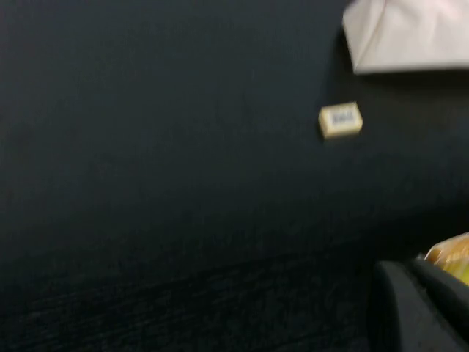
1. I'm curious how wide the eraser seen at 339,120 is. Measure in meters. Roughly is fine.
about 0.04 m
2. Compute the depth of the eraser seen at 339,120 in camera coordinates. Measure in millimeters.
about 409 mm
